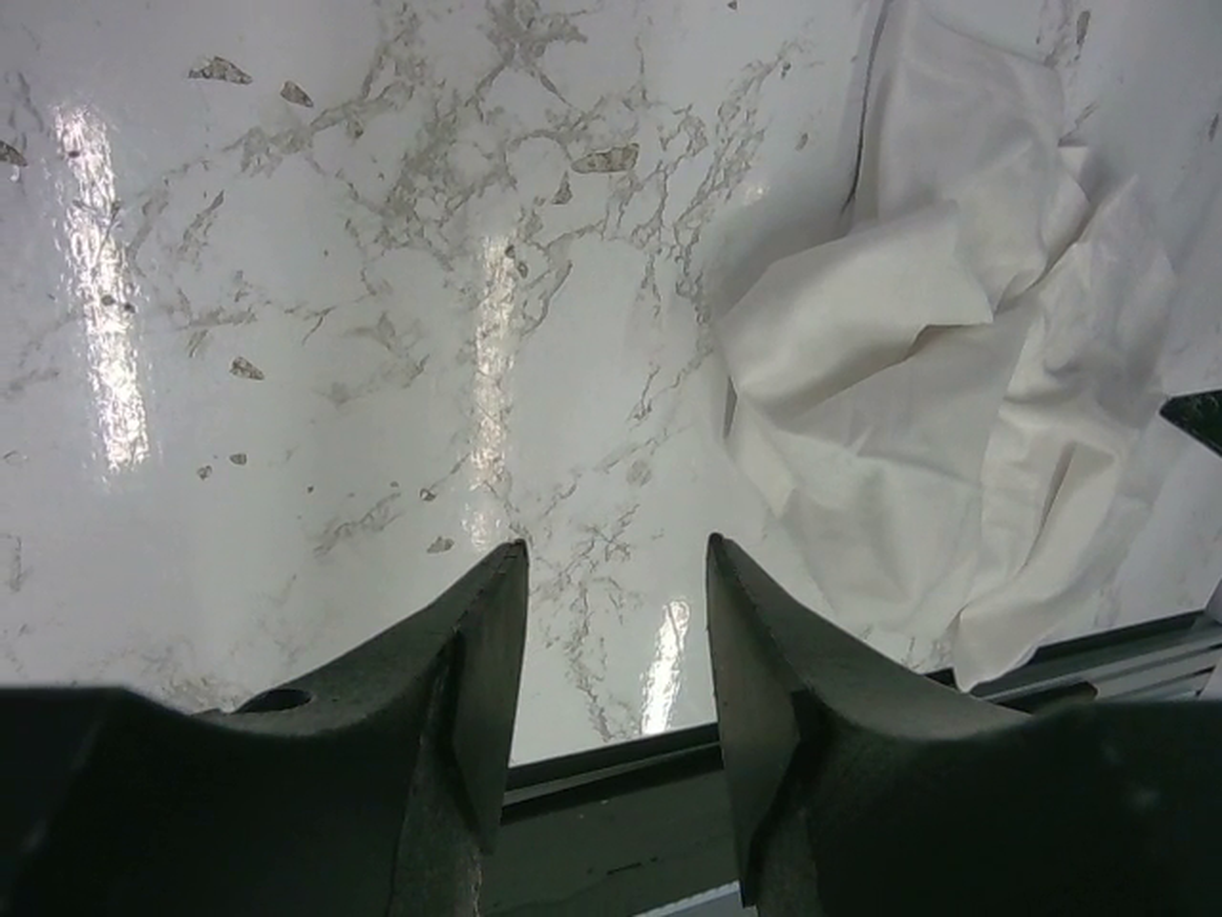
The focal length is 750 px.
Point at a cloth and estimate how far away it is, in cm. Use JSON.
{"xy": [944, 381], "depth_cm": 32.2}
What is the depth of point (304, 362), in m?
0.262
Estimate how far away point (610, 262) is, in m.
0.293
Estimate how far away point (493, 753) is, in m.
0.110
